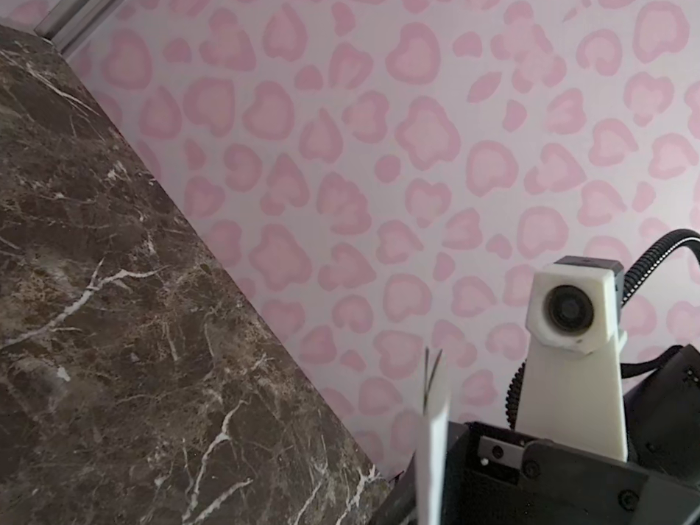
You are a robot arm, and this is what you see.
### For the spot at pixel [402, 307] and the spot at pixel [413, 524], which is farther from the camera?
spot at pixel [402, 307]

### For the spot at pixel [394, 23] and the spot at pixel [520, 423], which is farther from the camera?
spot at pixel [394, 23]

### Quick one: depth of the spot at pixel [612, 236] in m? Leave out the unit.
0.638

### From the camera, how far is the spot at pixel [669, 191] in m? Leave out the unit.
0.615

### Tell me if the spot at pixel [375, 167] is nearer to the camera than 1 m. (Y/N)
Y

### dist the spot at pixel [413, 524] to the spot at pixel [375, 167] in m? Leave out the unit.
0.552

